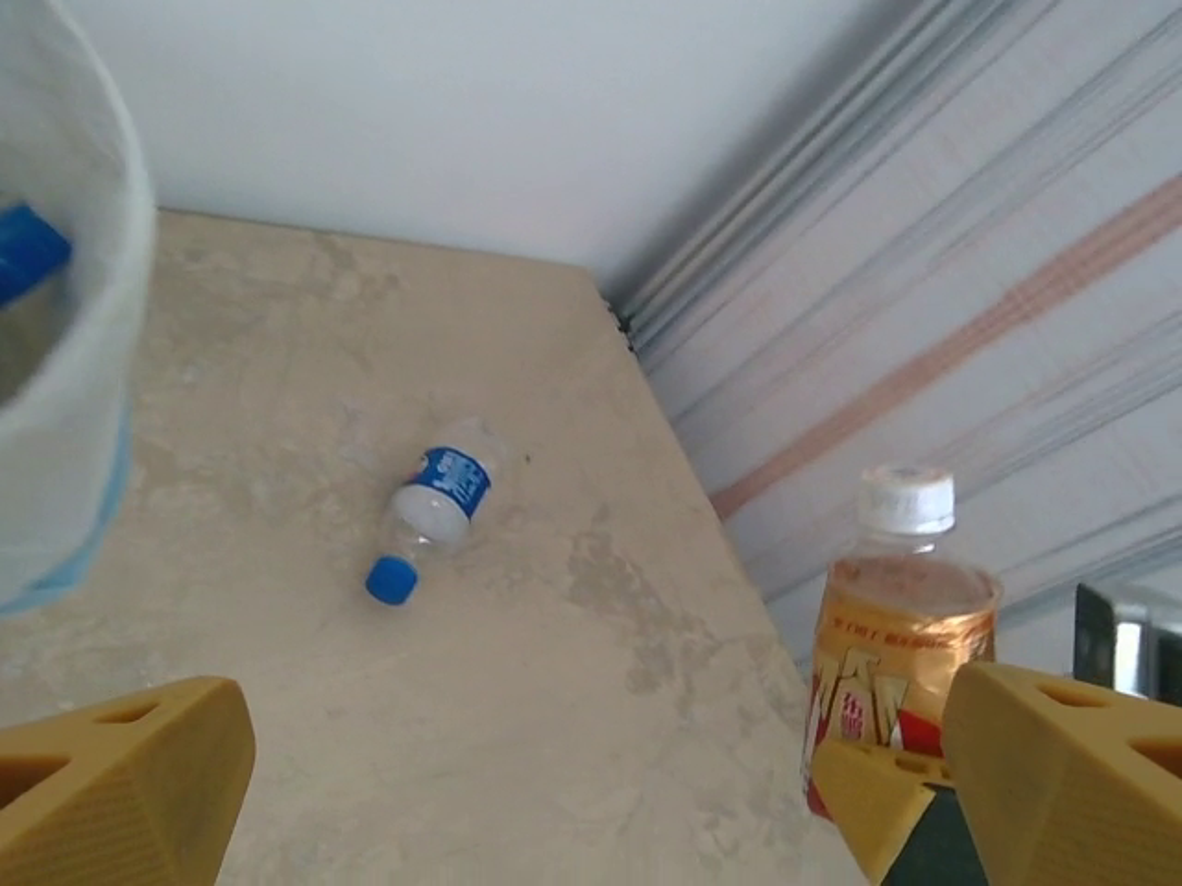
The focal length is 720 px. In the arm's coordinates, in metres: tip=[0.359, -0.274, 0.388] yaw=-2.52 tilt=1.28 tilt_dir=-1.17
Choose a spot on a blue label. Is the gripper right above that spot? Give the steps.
Blue label: pixel (449, 471)
Spot straight below the gripper: below the image
Offset right in the image ~ 0.098 m
Offset up in the image ~ 0.294 m
Image right, in the arm's axes = (cos(yaw), sin(yaw)) = (cos(-2.52), sin(-2.52)) = (-0.813, -0.582)
Image up, in the arm's axes = (-sin(yaw), cos(yaw)) = (0.582, -0.813)
Move = offset right * image right + offset up * image up = 0.098 * (-0.813, -0.582) + 0.294 * (0.582, -0.813) = (0.091, -0.296) m
New position = tip + move = (0.359, -0.274) + (0.091, -0.296) = (0.450, -0.570) m
Length of the move = sqrt(0.091**2 + (-0.296)**2) = 0.310 m
Lined up (within 0.02 m)? 0.310 >= 0.02, so no
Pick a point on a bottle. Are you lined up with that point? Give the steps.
Bottle: pixel (433, 508)
Spot straight below the gripper: below the image
Offset right in the image ~ 0.093 m
Offset up in the image ~ 0.263 m
Image right, in the arm's axes = (cos(yaw), sin(yaw)) = (cos(-2.52), sin(-2.52)) = (-0.813, -0.582)
Image up, in the arm's axes = (-sin(yaw), cos(yaw)) = (0.582, -0.813)
Move = offset right * image right + offset up * image up = 0.093 * (-0.813, -0.582) + 0.263 * (0.582, -0.813) = (0.077, -0.268) m
New position = tip + move = (0.359, -0.274) + (0.077, -0.268) = (0.436, -0.542) m
Length of the move = sqrt(0.077**2 + (-0.268)**2) = 0.279 m
Lined up (within 0.02 m)? 0.279 >= 0.02, so no
